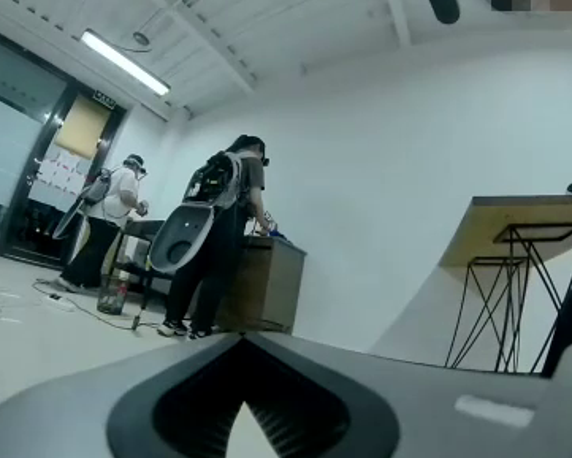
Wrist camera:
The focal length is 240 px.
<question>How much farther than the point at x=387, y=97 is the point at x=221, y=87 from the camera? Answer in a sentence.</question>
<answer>It's 1.00 metres farther away.</answer>
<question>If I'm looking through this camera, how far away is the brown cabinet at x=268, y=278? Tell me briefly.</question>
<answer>Close to 1.38 metres.</answer>
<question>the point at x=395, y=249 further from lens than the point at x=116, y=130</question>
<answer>No</answer>
